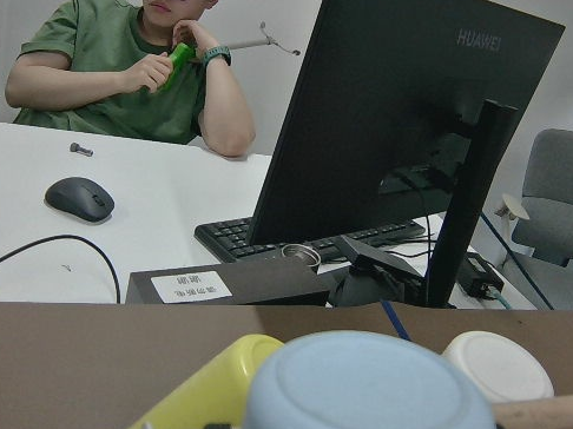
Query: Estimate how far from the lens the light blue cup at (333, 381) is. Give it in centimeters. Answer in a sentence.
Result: The range from the camera to the light blue cup at (333, 381) is 14.4 cm.
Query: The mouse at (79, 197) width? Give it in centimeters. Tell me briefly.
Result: The breadth of the mouse at (79, 197) is about 6.0 cm.
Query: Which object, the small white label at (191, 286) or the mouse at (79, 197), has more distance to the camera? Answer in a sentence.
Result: Comparing how far the small white label at (191, 286) and the mouse at (79, 197) are from the camera, the farther is the mouse.
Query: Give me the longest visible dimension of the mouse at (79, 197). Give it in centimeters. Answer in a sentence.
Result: The real-world length of the mouse at (79, 197) comes to approximately 9.8 cm.
